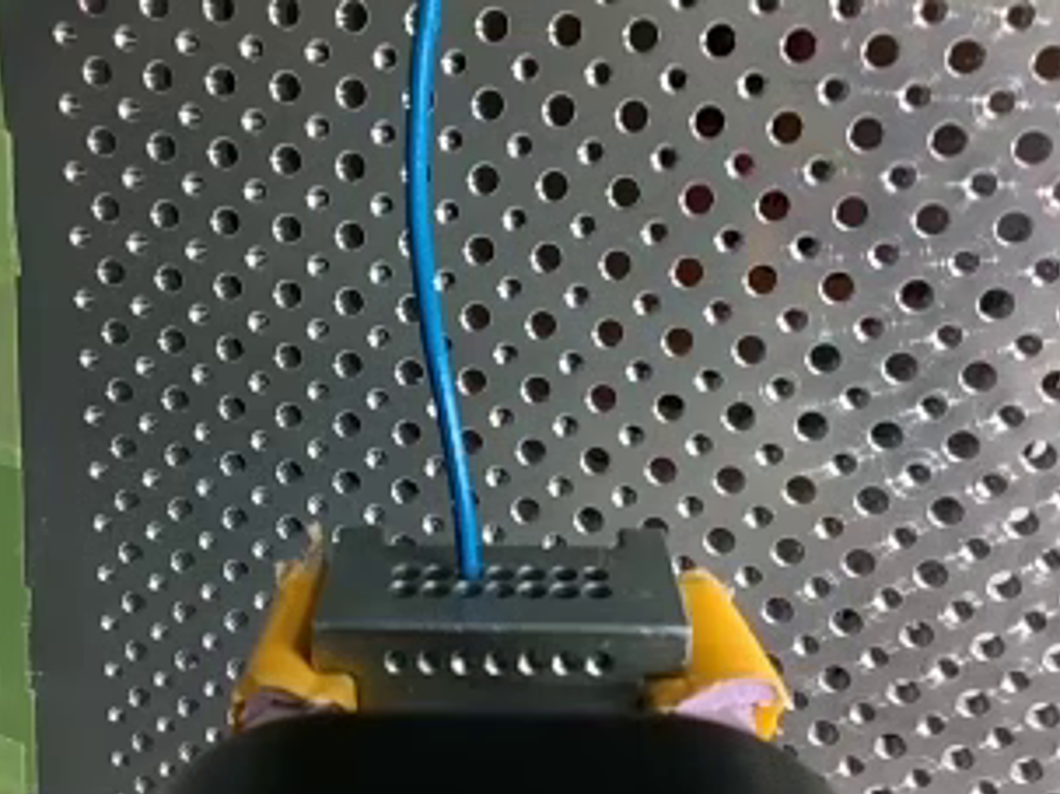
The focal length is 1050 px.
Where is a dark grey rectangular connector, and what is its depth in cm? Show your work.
Position in the image: (547, 638)
Edge pixels: (316, 619), (683, 619)
Apparent size = 683 - 316 = 367 px
True size ≈ 3.9 cm
Distance from the camera = focal length · true size / apparent size = 1050 · 3.9 / 367 = 11.2 cm
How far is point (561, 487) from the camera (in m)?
0.330
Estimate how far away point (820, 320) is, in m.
0.292
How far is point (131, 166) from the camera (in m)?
0.323
